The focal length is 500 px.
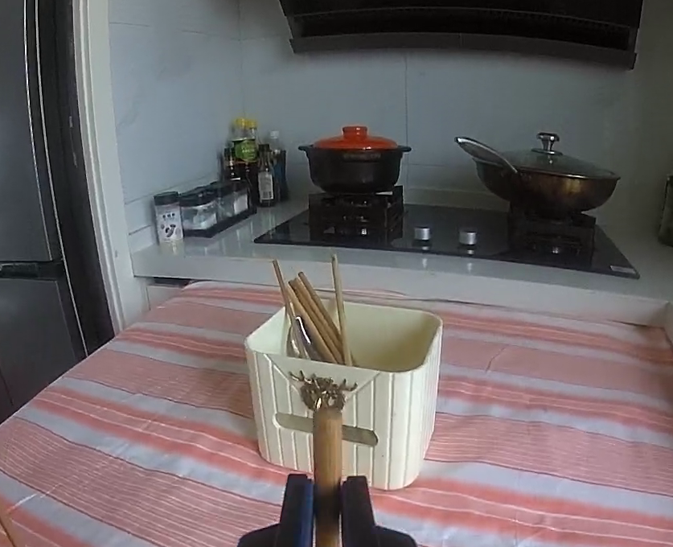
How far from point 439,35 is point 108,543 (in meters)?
1.23

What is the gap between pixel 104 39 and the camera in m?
0.83

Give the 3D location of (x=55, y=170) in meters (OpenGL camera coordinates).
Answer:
(-0.575, 0.237, -0.898)

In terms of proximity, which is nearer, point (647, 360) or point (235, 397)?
point (235, 397)

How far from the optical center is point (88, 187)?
0.89m

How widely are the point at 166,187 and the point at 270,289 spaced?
1.401ft

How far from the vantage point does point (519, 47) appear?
1.09 m

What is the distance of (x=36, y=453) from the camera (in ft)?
1.50

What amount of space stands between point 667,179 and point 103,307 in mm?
1440

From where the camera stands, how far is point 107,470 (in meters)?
0.44

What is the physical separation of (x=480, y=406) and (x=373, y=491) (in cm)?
18.3

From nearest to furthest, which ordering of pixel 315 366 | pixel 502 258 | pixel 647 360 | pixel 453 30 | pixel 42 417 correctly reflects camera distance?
pixel 315 366 < pixel 42 417 < pixel 647 360 < pixel 502 258 < pixel 453 30

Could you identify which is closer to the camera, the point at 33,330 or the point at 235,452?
the point at 235,452

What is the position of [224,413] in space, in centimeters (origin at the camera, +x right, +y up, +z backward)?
(-12.6, -15.6, -52.9)

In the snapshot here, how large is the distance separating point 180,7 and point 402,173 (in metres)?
0.74

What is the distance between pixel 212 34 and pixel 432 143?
668 millimetres

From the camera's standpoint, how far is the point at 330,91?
4.404ft

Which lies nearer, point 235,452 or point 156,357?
point 235,452

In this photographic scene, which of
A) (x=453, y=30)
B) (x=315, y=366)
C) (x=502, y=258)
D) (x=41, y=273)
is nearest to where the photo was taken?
(x=315, y=366)

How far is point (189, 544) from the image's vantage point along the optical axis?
0.35 meters

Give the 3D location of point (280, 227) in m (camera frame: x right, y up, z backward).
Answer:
(-0.125, 0.105, -1.104)

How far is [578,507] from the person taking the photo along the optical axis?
1.216 feet

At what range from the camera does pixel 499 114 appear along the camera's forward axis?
4.020 ft
